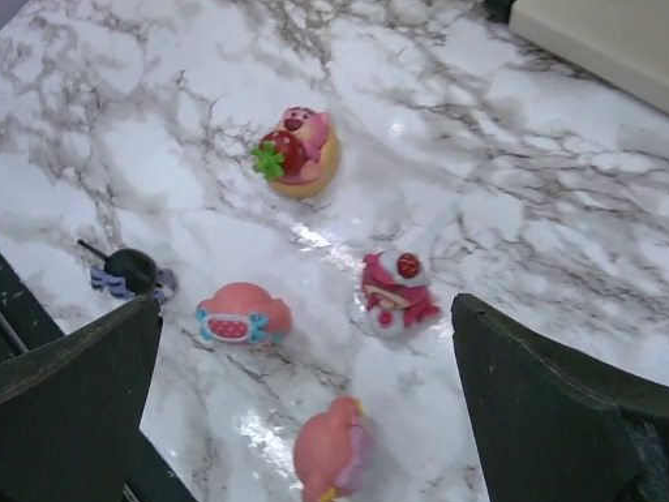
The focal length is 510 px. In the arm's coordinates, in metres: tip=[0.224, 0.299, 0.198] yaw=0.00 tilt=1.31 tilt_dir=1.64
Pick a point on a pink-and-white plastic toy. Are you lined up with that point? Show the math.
Pink-and-white plastic toy: at (394, 278)
Going straight down, the gripper lands at: (393, 395)
Offset right in the image ≈ 0.012 m
Offset up in the image ≈ 0.051 m
Image right, in the arm's axes = (cos(yaw), sin(yaw)) = (cos(0.00), sin(0.00)) = (1.000, 0.000)
Image up, in the arm's axes = (-sin(yaw), cos(yaw)) = (0.000, 1.000)
Move = offset right * image right + offset up * image up = 0.012 * (1.000, 0.000) + 0.051 * (0.000, 1.000) = (0.012, 0.051) m
Goal = tip + move = (0.224, 0.299) + (0.012, 0.051) = (0.236, 0.350) m
Distance to move = sqrt(0.012^2 + 0.051^2) = 0.052 m
Lined up (within 0.02 m)? 0.052 >= 0.02, so no
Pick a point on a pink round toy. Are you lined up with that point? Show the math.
Pink round toy: at (240, 316)
Going straight down, the gripper lands at: (393, 395)
Offset right in the image ≈ -0.076 m
Offset up in the image ≈ 0.040 m
Image right, in the arm's axes = (cos(yaw), sin(yaw)) = (cos(0.00), sin(0.00)) = (1.000, 0.000)
Image up, in the arm's axes = (-sin(yaw), cos(yaw)) = (0.000, 1.000)
Move = offset right * image right + offset up * image up = -0.076 * (1.000, 0.000) + 0.040 * (0.000, 1.000) = (-0.076, 0.040) m
Goal = tip + move = (0.224, 0.299) + (-0.076, 0.040) = (0.148, 0.339) m
Distance to move = sqrt((-0.076)^2 + 0.040^2) = 0.086 m
Lined up (within 0.02 m)? 0.086 >= 0.02, so no
